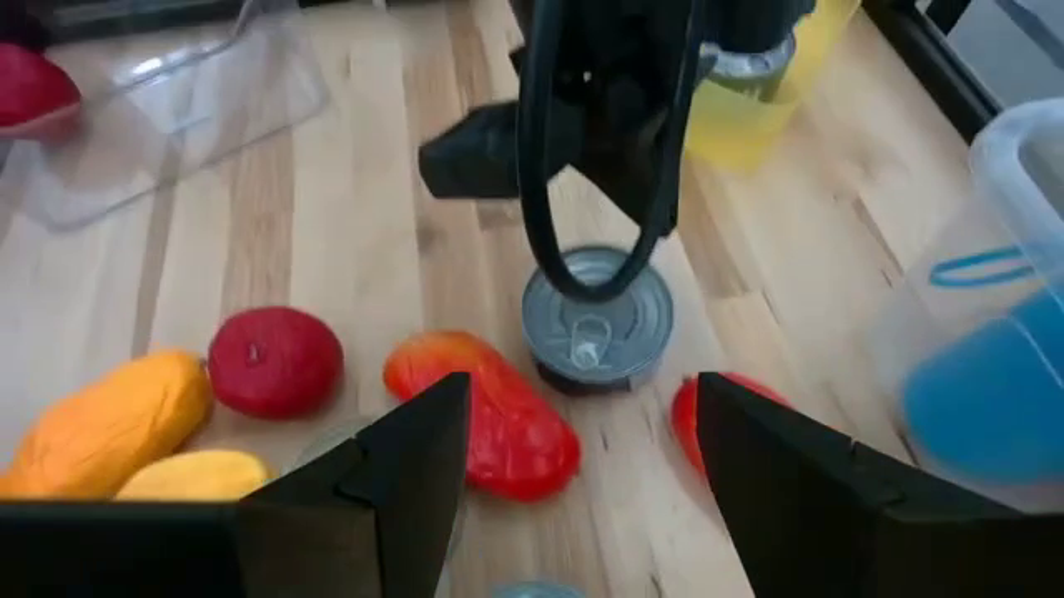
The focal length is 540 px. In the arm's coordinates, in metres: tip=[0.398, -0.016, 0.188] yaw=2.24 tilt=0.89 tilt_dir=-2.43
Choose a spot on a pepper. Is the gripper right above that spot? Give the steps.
Pepper: pixel (491, 422)
Where the gripper would land: (572, 531)
Offset right in the image ≈ -0.039 m
Offset up in the image ≈ 0.045 m
Image right, in the arm's axes = (cos(yaw), sin(yaw)) = (cos(2.24), sin(2.24)) = (-0.620, 0.784)
Image up, in the arm's axes = (-sin(yaw), cos(yaw)) = (-0.784, -0.620)
Move = offset right × image right + offset up × image up = -0.039 × (-0.620, 0.784) + 0.045 × (-0.784, -0.620) = (-0.011, -0.058) m
Target = tip + move = (0.398, -0.016) + (-0.011, -0.058) = (0.387, -0.074) m
Distance to move = √((-0.011)² + (-0.058)²) = 0.059 m
Lined up (within 0.02 m)? 0.059 ≥ 0.02, so no
